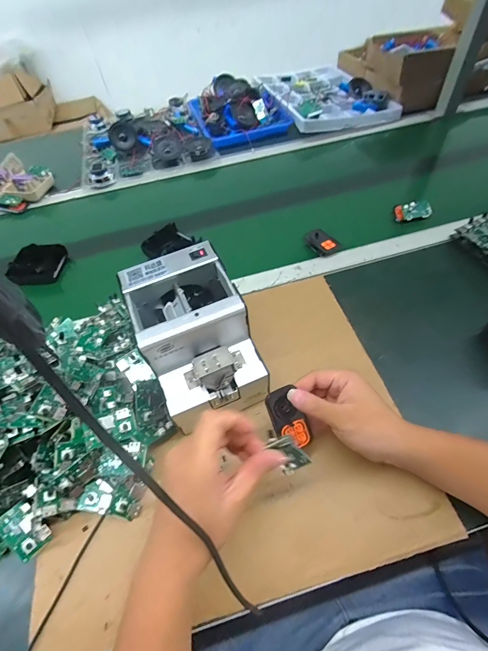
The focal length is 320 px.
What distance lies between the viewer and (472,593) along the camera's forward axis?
411mm

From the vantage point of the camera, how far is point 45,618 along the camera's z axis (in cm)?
31.8

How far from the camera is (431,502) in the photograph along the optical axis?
0.346 meters

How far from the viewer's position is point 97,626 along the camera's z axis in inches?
12.36

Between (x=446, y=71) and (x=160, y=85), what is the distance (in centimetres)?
187.1

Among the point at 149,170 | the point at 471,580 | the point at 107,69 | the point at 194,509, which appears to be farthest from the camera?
the point at 107,69

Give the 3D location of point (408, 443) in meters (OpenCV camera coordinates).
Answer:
(0.164, 0.117, 0.317)

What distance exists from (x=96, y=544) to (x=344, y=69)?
4.662ft

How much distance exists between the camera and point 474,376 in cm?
45.0

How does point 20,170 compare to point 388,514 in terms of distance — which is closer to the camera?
point 388,514

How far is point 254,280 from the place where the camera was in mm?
575

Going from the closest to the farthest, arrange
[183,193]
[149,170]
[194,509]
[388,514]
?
[194,509] < [388,514] < [149,170] < [183,193]

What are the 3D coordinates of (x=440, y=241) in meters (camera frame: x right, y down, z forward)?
(0.374, -0.160, 0.603)

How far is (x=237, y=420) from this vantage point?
0.874 feet

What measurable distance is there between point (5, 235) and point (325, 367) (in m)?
0.830

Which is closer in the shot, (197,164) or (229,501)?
(229,501)

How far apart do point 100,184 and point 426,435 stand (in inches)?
34.05

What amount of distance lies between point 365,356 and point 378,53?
97.9 centimetres

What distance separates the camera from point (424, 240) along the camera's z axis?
61.3 cm

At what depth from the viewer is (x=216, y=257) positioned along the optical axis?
39.1 centimetres

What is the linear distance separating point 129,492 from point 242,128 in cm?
90.4

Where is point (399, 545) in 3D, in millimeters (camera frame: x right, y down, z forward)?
(163, 231, 332)

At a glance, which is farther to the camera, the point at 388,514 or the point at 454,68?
the point at 454,68
